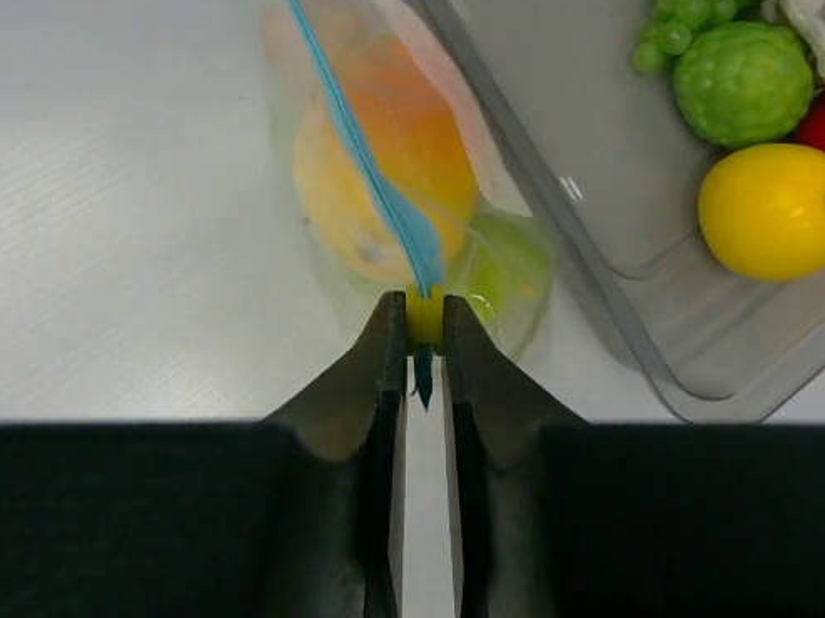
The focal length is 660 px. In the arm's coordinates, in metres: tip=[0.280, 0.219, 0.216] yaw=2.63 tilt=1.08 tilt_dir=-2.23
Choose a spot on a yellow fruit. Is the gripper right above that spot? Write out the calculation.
Yellow fruit: at (777, 207)
Spot straight below the gripper: (331, 335)
Gap right in the image ≈ 0.227 m
Gap up in the image ≈ 0.063 m
Image right, in the arm's axes = (cos(yaw), sin(yaw)) = (cos(2.63), sin(2.63)) = (-0.872, 0.490)
Image up, in the arm's axes = (-sin(yaw), cos(yaw)) = (-0.490, -0.872)
Move = gap right × image right + gap up × image up = 0.227 × (-0.872, 0.490) + 0.063 × (-0.490, -0.872) = (-0.229, 0.056) m
New position = tip + move = (0.280, 0.219) + (-0.229, 0.056) = (0.051, 0.275) m
Length of the move = √((-0.229)² + 0.056²) = 0.236 m
Lined up (within 0.02 m)? 0.236 ≥ 0.02, so no
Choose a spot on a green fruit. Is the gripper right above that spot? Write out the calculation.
Green fruit: at (744, 75)
Spot straight below the gripper: (331, 335)
Gap right in the image ≈ 0.215 m
Gap up in the image ≈ 0.137 m
Image right, in the arm's axes = (cos(yaw), sin(yaw)) = (cos(2.63), sin(2.63)) = (-0.872, 0.490)
Image up, in the arm's axes = (-sin(yaw), cos(yaw)) = (-0.490, -0.872)
Move = gap right × image right + gap up × image up = 0.215 × (-0.872, 0.490) + 0.137 × (-0.490, -0.872) = (-0.255, -0.014) m
New position = tip + move = (0.280, 0.219) + (-0.255, -0.014) = (0.025, 0.205) m
Length of the move = √((-0.255)² + (-0.014)²) = 0.255 m
Lined up (within 0.02 m)? 0.255 ≥ 0.02, so no
